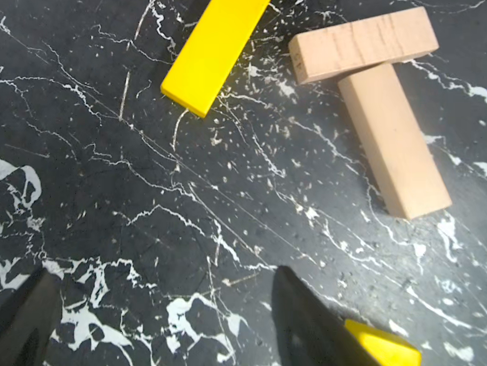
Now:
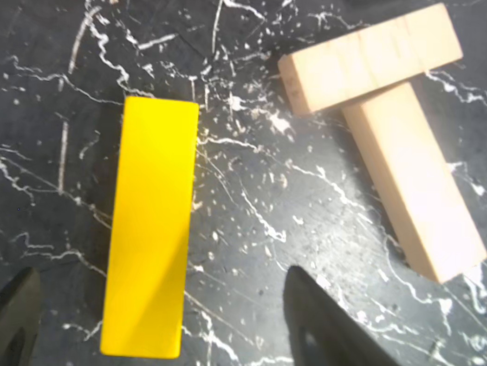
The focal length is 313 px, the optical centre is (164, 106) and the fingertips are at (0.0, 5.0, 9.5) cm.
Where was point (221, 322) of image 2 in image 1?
[228, 230]
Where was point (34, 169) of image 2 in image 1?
[104, 101]
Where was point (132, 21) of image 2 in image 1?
[181, 7]
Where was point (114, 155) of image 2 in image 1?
[161, 95]
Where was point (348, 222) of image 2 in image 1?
[338, 170]
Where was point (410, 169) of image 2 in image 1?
[387, 128]
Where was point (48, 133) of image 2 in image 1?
[116, 78]
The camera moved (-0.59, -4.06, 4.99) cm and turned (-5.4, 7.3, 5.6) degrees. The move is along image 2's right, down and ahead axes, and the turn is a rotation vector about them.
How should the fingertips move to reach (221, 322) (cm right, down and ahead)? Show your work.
Same point in image 1: (228, 230)
Lens distortion: small
With the camera's turn undone = (228, 230) rotated by (5.4, -7.3, -5.6) degrees = (196, 190)
Parallax in y = 190 - 322 = -132 px
Pixels from centre = 190 - 106 = 84 px
Depth = (focal length × move down - pixels from centre × move ahead) / parallax = (313 × (-4.06) - 84 × 4.99) / (-132) = (-1270.78 - 419.16) / (-132) = -1689.94 / (-132) = 12.8 cm
Right of the camera ≈ 2.3 cm
Down from the camera ≈ 8.3 cm
Offset = (right, down, depth) - fingertips = (2.3, 8.3, 12.8) - (0.0, 5.0, 9.5) = (2.3, 3.3, 3.3) cm
Between the fingers? no
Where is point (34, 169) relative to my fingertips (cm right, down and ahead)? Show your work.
Same point in image 1: (104, 101)
Lens distortion: small
With the camera's turn undone = (104, 101) rotated by (5.4, -7.3, -5.6) degrees = (59, 79)
Parallax in y = 79 - 169 = -90 px
Pixels from centre = 79 - 106 = -27 px
Depth = (focal length × move down - pixels from centre × move ahead) / parallax = (313 × (-4.06) - (-27) × 4.99) / (-90) = (-1270.78 - (-134.73)) / (-90) = -1136.05 / (-90) = 12.6 cm
Right of the camera ≈ -5.3 cm
Down from the camera ≈ 2.4 cm
Offset = (right, down, depth) - fingertips = (-5.3, 2.4, 12.6) - (0.0, 5.0, 9.5) = (-5.3, -2.6, 3.1) cm
Between the fingers? no
